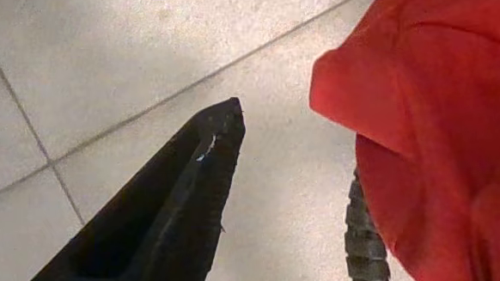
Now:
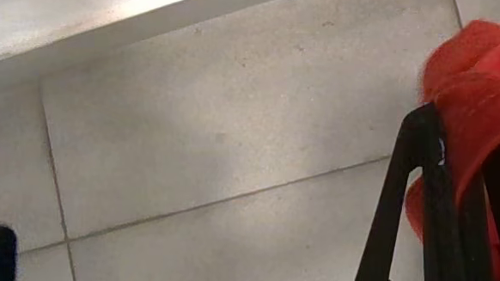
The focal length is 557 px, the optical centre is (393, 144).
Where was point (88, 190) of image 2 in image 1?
[52, 105]
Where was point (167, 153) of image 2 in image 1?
[116, 46]
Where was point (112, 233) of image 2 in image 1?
[89, 145]
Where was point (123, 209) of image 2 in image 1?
[91, 118]
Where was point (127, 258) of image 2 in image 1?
[112, 168]
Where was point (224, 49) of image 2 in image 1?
out of view
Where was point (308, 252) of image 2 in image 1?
[293, 125]
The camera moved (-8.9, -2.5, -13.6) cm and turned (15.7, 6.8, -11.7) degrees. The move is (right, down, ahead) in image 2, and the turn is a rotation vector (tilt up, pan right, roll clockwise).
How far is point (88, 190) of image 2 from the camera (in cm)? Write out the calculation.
Match in image 1: (52, 105)
Lens distortion: small
Without the rotation = (52, 105) rotated by (-15.7, -6.8, 11.7) degrees = (-46, 179)
Shift in x = -46 − 88 = -134 px
Pixels from centre = -46 − 393 = -439 px
Depth = (focal length × move right − pixels from centre × move ahead) ÷ shift = (557 × (-8.9) − (-439) × (-13.6)) ÷ (-134) = (-4957.3 − 5970.4) ÷ (-134) = -10927.7 ÷ (-134) = 81.6 cm
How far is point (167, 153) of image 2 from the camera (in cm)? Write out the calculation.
Match in image 1: (116, 46)
Lens distortion: small
Without the rotation = (116, 46) rotated by (-15.7, -6.8, 11.7) degrees = (48, 134)
Shift in x = 48 − 167 = -119 px
Pixels from centre = 48 − 393 = -345 px
Depth = (focal length × move right − pixels from centre × move ahead) ÷ shift = (557 × (-8.9) − (-345) × (-13.6)) ÷ (-119) = (-4957.3 − 4692) ÷ (-119) = -9649.3 ÷ (-119) = 81.1 cm
